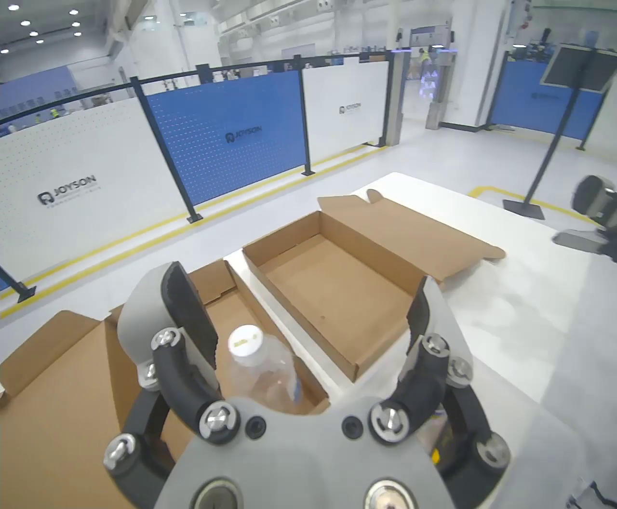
Between pixel (266, 63) and pixel (502, 146), the one that comes first in depth is pixel (266, 63).
Looking through the camera, pixel (234, 185) is about 2.47 m away.
Pixel (116, 34) has a depth from the camera of 1.93 m.
The camera is separated from pixel (450, 272) by 0.39 m.
In camera coordinates, pixel (296, 87) has a depth of 2.29 m.
